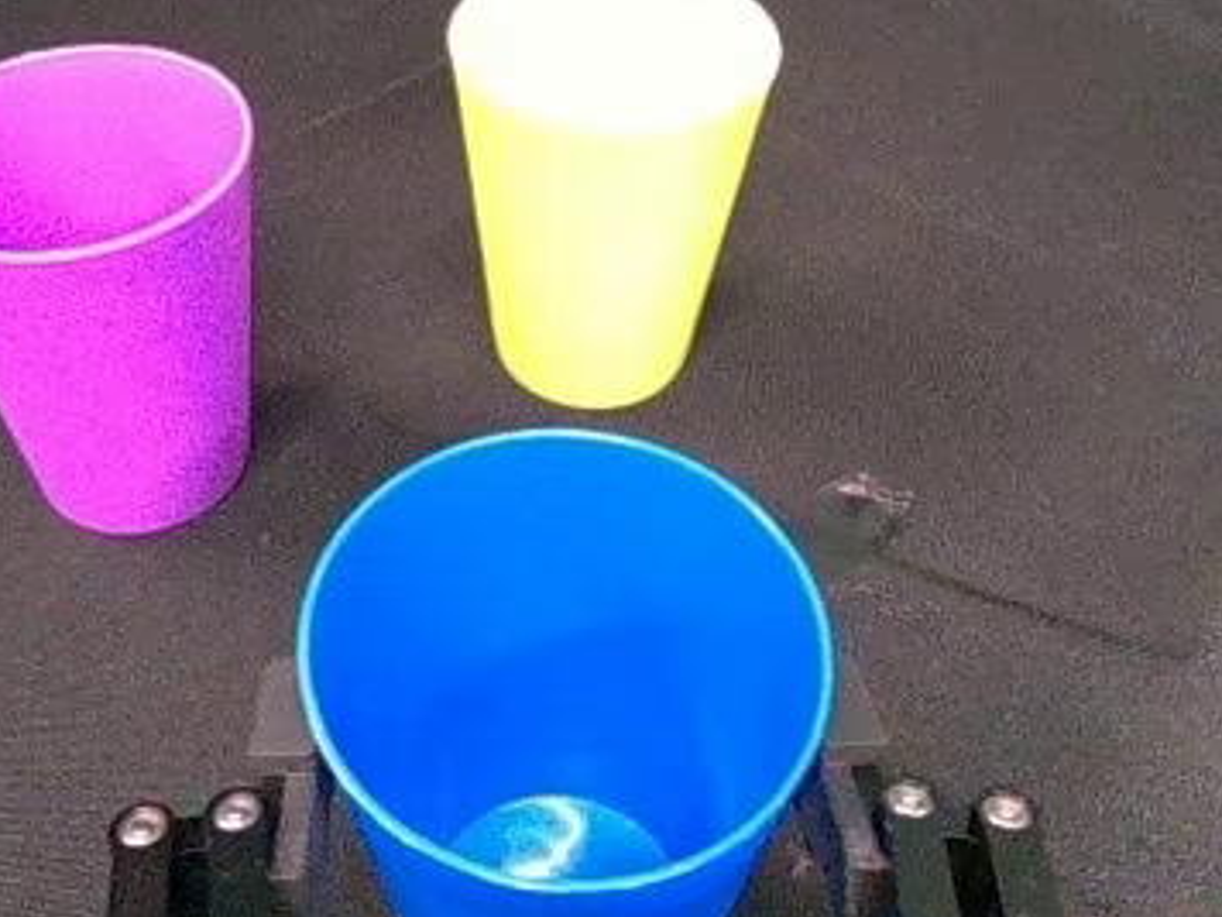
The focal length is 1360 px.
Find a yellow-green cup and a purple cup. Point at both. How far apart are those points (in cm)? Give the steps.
Yellow-green cup: pixel (609, 73), depth: about 25.6 cm
Purple cup: pixel (66, 194), depth: about 27.1 cm
Gap in the image plane: about 10.9 cm
Depth gap = 27.1 - 25.6 = 1.5 cm
Distance = sqrt(gap in the image plane^2 + depth gap^2) = sqrt(10.9^2 + 1.5^2) = 11.0 cm
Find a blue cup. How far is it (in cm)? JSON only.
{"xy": [571, 647], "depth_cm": 19.4}
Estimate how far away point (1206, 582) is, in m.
0.266
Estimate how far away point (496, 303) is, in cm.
29.8
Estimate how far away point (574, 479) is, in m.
0.181
